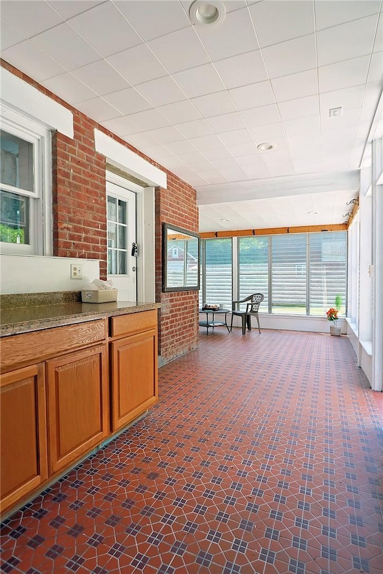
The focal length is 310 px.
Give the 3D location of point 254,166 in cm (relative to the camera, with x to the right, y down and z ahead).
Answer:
(85, -162, 417)

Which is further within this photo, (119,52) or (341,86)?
(341,86)

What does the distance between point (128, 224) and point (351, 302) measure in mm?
5158

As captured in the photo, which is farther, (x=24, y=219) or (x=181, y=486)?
(x=24, y=219)

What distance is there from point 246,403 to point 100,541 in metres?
1.80

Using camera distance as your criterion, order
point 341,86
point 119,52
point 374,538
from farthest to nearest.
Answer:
point 341,86 > point 119,52 > point 374,538

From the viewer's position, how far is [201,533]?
1.44 meters

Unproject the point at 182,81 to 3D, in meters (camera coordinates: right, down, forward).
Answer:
(-0.07, -1.55, 2.36)

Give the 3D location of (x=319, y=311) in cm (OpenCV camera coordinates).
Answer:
(313, 60, 757)

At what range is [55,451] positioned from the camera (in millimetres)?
1642

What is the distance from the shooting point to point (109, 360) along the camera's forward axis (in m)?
2.07

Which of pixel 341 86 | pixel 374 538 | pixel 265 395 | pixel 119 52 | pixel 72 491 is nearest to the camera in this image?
pixel 374 538

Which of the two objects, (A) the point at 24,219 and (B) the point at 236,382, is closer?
(A) the point at 24,219

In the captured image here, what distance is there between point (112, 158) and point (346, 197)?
378 cm

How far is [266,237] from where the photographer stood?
8172 mm

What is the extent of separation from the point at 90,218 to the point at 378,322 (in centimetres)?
313

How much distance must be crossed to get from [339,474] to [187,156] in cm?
349

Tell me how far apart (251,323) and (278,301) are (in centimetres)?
89

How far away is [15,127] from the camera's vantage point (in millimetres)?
2262

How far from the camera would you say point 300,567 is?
4.15 feet

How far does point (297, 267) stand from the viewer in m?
7.88

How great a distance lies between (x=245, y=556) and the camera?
1.31 metres

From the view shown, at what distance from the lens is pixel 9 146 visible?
2.26m
